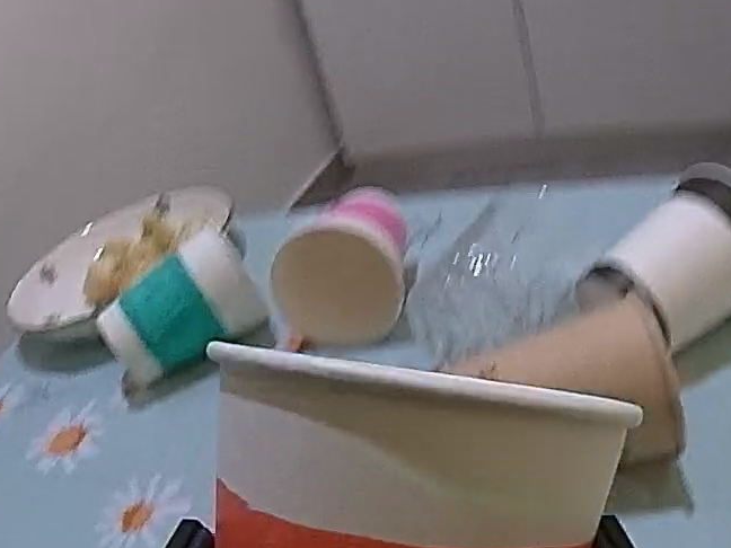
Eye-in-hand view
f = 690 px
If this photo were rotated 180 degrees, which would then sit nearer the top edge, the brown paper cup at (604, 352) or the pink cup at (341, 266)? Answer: The brown paper cup.
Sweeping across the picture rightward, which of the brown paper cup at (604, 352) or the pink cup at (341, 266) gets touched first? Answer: The pink cup.
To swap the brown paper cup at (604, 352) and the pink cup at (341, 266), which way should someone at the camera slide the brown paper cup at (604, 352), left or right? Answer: Left.
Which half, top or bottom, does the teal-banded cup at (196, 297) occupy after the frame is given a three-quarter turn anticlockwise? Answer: Top.
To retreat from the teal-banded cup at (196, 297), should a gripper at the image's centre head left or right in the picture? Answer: Right.
